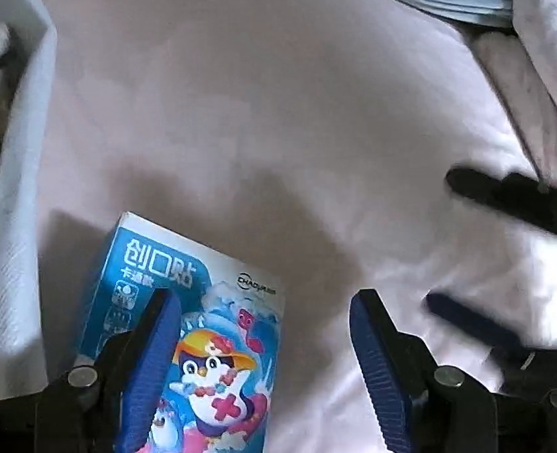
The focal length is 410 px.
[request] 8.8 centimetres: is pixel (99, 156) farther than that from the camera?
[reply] Yes.
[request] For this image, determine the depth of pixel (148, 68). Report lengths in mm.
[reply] 260 millimetres.
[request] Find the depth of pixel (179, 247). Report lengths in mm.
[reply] 163 millimetres.
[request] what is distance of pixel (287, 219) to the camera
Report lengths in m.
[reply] 0.280 metres.
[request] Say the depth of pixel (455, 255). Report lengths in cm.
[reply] 37.5 centimetres.
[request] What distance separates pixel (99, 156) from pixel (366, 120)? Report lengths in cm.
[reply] 25.4 centimetres.
